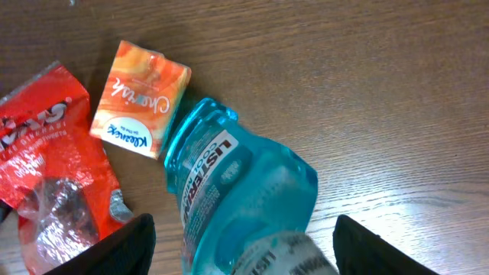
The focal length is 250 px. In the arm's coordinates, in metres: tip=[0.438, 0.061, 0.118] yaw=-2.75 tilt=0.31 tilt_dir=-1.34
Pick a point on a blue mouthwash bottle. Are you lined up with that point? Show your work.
Blue mouthwash bottle: at (238, 190)
Where the gripper would land: (241, 227)
Offset right in the picture: about -0.001 m
Offset up in the picture: about 0.010 m
Picture right, in the arm's axes = (cos(yaw), sin(yaw)) = (cos(-2.75), sin(-2.75)) = (-0.924, -0.382)
Picture up, in the arm's axes = (-sin(yaw), cos(yaw)) = (0.382, -0.924)
Move = offset right * picture right + offset up * picture up = -0.001 * (-0.924, -0.382) + 0.010 * (0.382, -0.924) = (0.005, -0.009) m
Goal = tip + move = (0.438, 0.061) + (0.005, -0.009) = (0.443, 0.052) m
Distance to move = sqrt(0.005^2 + (-0.009)^2) = 0.010 m
Lined up (within 0.02 m)? 0.010 < 0.02, so yes
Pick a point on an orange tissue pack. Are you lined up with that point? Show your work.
Orange tissue pack: at (140, 99)
Where the gripper would land: (241, 227)
Offset right in the picture: about -0.072 m
Offset up in the picture: about 0.050 m
Picture right, in the arm's axes = (cos(yaw), sin(yaw)) = (cos(-2.75), sin(-2.75)) = (-0.924, -0.382)
Picture up, in the arm's axes = (-sin(yaw), cos(yaw)) = (0.382, -0.924)
Move = offset right * picture right + offset up * picture up = -0.072 * (-0.924, -0.382) + 0.050 * (0.382, -0.924) = (0.086, -0.019) m
Goal = tip + move = (0.438, 0.061) + (0.086, -0.019) = (0.524, 0.042) m
Distance to move = sqrt(0.086^2 + (-0.019)^2) = 0.088 m
Lined up (within 0.02 m)? 0.088 >= 0.02, so no
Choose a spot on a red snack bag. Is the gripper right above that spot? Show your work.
Red snack bag: at (46, 160)
Where the gripper would land: (241, 227)
Offset right in the picture: about -0.139 m
Offset up in the picture: about 0.007 m
Picture right, in the arm's axes = (cos(yaw), sin(yaw)) = (cos(-2.75), sin(-2.75)) = (-0.924, -0.382)
Picture up, in the arm's axes = (-sin(yaw), cos(yaw)) = (0.382, -0.924)
Move = offset right * picture right + offset up * picture up = -0.139 * (-0.924, -0.382) + 0.007 * (0.382, -0.924) = (0.131, 0.047) m
Goal = tip + move = (0.438, 0.061) + (0.131, 0.047) = (0.569, 0.108) m
Distance to move = sqrt(0.131^2 + 0.047^2) = 0.139 m
Lined up (within 0.02 m)? 0.139 >= 0.02, so no
